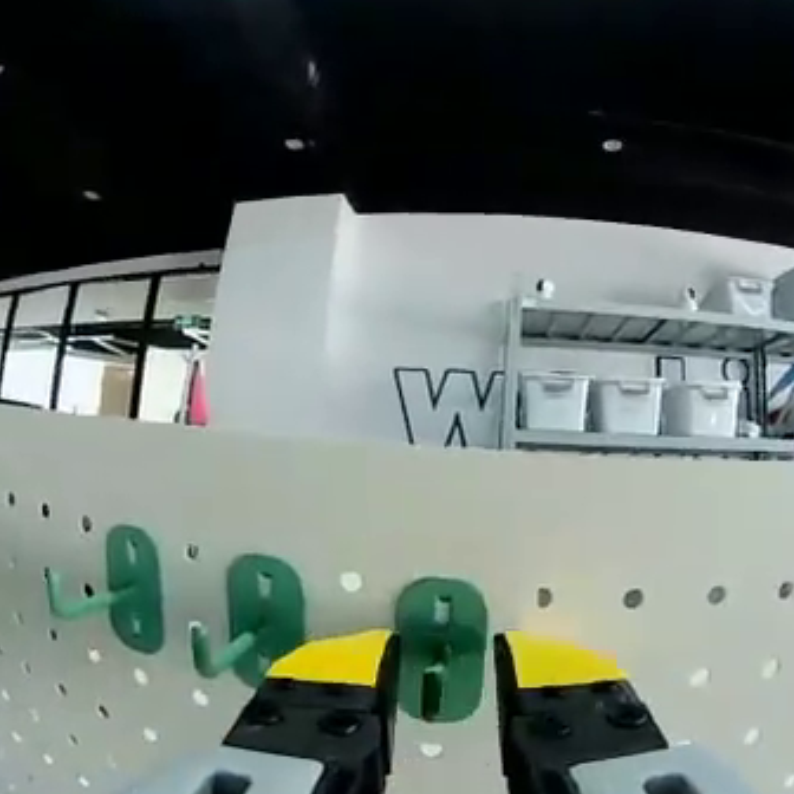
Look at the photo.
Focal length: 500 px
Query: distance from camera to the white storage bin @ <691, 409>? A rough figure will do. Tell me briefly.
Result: Somewhere near 199 cm.
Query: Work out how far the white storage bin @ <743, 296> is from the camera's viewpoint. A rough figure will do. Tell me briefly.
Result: Close to 214 cm.
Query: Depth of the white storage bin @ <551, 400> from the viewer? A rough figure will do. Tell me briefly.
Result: 202 cm or so.
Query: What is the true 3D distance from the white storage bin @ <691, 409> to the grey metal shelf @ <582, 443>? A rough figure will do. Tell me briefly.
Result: Around 52 cm, point to point.
